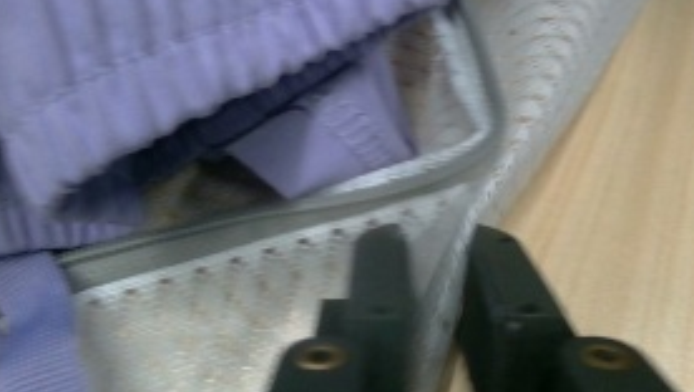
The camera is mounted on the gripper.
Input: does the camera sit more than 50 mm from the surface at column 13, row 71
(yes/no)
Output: Yes
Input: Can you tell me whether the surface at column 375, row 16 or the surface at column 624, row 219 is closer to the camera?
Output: The surface at column 375, row 16
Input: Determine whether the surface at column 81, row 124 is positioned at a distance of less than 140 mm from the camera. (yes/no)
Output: Yes
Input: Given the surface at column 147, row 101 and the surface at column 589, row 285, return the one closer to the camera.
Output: The surface at column 147, row 101
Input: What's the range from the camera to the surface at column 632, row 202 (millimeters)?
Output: About 134 mm
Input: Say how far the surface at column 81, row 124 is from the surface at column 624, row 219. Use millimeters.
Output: About 120 mm
